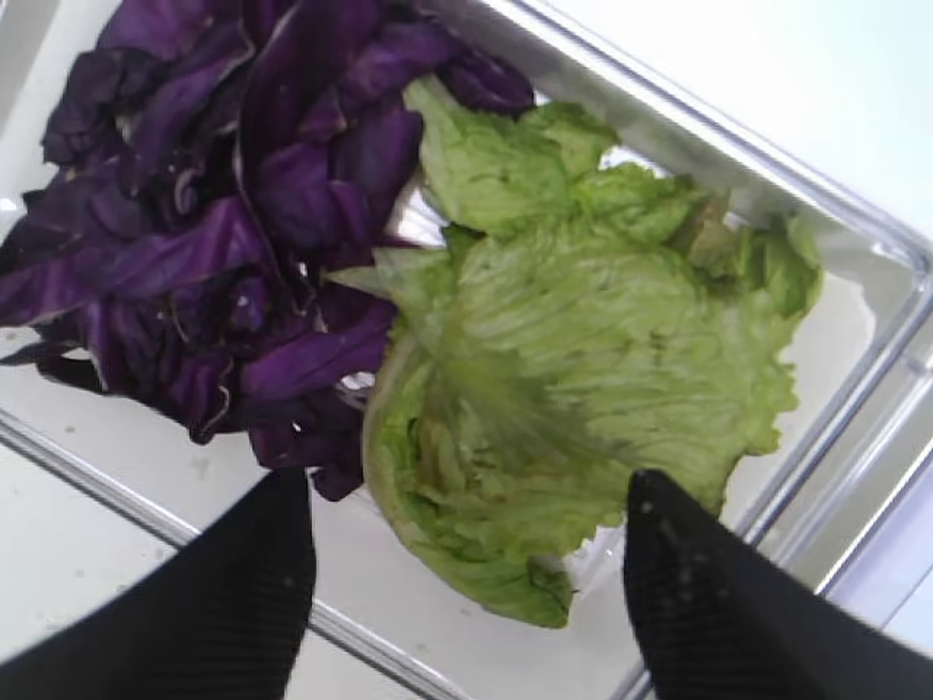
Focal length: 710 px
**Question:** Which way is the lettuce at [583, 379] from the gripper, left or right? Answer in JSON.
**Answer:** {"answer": "right"}

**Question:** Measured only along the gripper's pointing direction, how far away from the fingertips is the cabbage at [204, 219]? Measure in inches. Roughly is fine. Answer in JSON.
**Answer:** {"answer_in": 3}

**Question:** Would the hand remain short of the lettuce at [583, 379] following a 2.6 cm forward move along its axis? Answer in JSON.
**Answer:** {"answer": true}

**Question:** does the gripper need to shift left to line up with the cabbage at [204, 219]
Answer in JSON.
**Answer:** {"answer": true}

